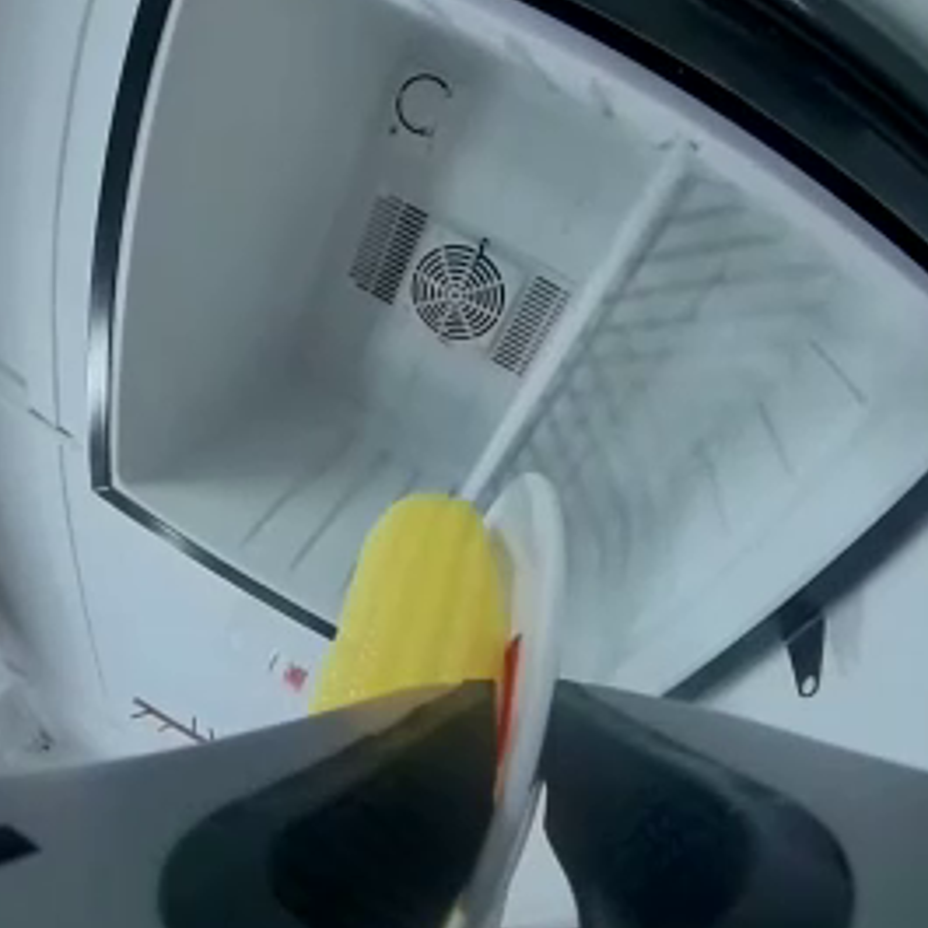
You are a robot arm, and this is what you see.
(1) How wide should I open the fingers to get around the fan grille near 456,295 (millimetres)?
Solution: 79 mm.
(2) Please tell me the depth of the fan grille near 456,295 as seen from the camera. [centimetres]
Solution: 44.0 cm.
